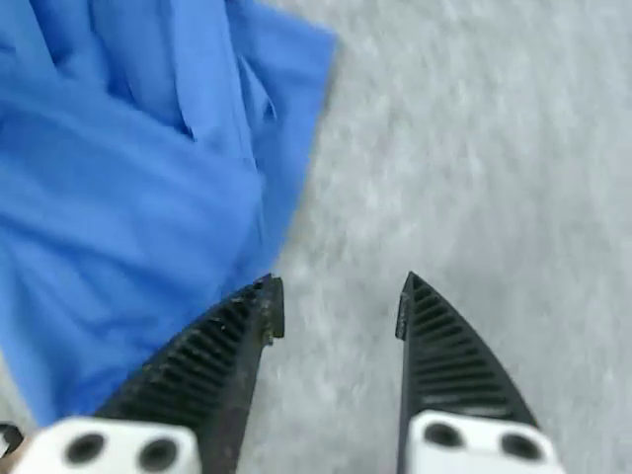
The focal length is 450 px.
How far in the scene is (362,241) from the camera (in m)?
0.21

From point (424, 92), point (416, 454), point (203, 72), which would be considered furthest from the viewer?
point (424, 92)

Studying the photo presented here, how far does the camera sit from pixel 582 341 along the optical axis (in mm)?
245

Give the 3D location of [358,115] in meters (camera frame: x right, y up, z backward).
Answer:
(0.021, 0.049, -0.190)

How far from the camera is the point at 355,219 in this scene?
208mm

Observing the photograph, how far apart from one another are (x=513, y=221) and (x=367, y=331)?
9.0 centimetres

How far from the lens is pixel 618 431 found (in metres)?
0.27

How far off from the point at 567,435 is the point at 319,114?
0.24 meters

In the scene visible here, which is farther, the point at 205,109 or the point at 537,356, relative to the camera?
the point at 537,356

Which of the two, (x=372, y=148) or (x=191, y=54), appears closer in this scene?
(x=191, y=54)

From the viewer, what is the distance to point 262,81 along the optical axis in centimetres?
17.6

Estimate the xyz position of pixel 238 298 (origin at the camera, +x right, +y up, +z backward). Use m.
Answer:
(-0.020, -0.019, -0.122)

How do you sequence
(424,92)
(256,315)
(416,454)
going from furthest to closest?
(424,92) > (256,315) > (416,454)

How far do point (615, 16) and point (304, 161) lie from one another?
0.455ft

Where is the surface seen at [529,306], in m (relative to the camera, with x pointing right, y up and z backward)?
(0.114, -0.040, -0.234)

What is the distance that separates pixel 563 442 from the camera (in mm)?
274

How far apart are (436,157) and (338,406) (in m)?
0.15

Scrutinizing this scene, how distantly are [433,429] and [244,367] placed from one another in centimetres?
4.5

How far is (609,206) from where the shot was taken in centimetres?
21.5

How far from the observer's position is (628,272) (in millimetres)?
229

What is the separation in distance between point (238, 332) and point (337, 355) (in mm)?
139

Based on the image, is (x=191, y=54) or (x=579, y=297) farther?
(x=579, y=297)

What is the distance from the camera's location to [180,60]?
165mm
